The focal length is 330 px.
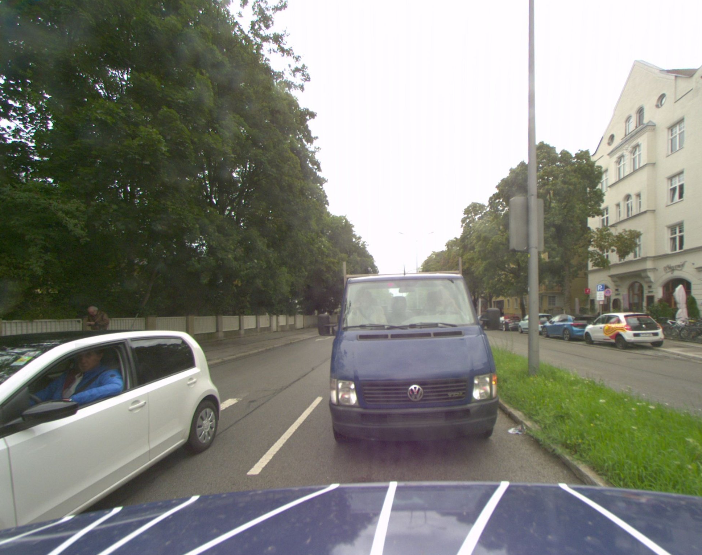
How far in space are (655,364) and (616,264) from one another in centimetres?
2159

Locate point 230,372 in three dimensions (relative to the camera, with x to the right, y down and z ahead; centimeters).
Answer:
(-373, 303, 1071)

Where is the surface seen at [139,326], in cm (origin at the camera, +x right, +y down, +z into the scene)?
(-857, 212, 1475)

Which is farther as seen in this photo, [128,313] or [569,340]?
[569,340]

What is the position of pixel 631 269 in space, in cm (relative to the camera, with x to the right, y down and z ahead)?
(2261, -74, 2402)

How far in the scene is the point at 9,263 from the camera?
9.98 m

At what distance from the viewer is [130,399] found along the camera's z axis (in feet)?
9.75

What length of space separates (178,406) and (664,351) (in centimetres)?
1627

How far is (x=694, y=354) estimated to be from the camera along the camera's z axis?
10366mm

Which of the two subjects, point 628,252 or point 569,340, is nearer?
point 569,340

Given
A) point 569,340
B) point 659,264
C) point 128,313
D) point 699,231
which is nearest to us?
point 128,313

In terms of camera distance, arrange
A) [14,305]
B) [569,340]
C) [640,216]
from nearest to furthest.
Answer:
[14,305]
[569,340]
[640,216]

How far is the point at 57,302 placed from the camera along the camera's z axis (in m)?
11.5

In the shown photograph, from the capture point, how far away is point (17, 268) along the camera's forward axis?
10326 mm

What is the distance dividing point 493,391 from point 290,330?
30.7 meters

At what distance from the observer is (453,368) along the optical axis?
125 inches

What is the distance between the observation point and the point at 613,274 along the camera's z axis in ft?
86.1

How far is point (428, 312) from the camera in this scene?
4.96 metres

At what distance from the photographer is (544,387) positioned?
504cm

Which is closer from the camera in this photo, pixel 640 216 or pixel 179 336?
pixel 179 336

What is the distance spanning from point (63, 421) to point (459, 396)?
11.1 ft

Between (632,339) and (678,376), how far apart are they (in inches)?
220

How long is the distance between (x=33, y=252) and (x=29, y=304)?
3323mm
